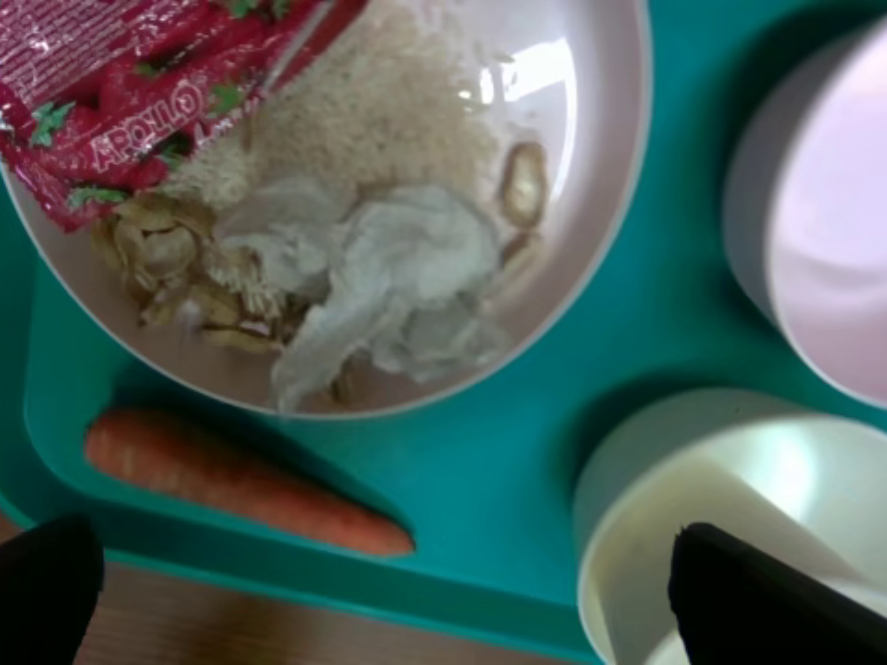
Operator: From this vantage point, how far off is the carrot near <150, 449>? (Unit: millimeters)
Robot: 200 millimeters
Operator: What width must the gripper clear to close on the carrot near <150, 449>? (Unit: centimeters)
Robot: 2.1 centimeters
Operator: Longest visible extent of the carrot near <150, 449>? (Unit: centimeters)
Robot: 12.5 centimeters
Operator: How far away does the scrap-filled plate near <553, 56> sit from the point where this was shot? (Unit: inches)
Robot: 6.9 inches
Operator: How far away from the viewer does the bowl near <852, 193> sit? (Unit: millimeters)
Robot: 192 millimeters
